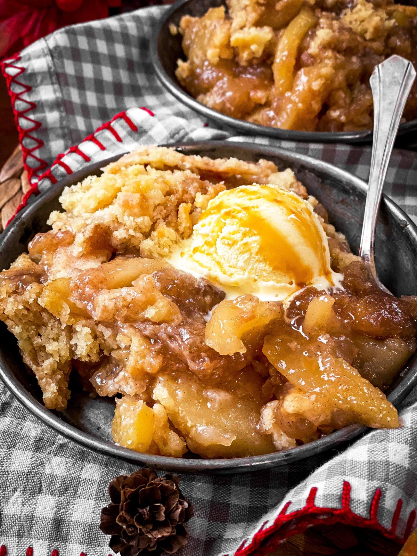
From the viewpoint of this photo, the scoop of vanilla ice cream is 29.9 cm away.
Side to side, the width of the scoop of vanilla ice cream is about 5.3 cm.
